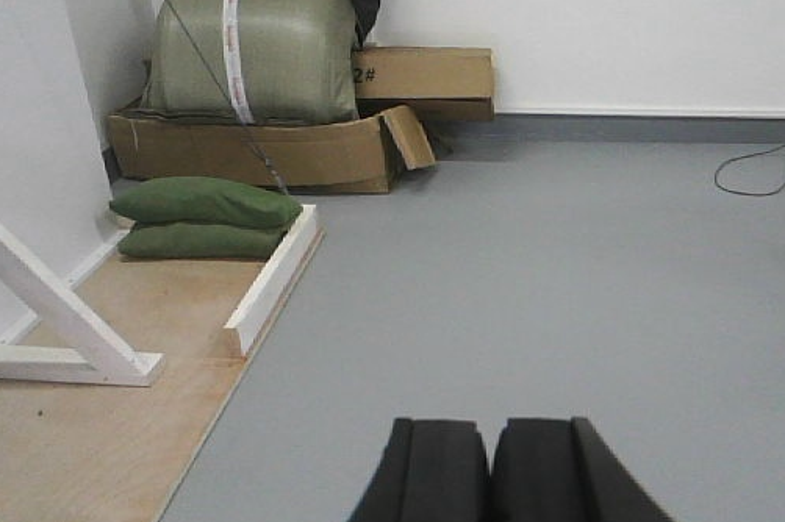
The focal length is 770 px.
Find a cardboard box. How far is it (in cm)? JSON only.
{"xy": [448, 83], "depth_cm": 261.8}
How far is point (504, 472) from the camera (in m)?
0.120
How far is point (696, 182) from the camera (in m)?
2.640
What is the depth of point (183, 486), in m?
1.373
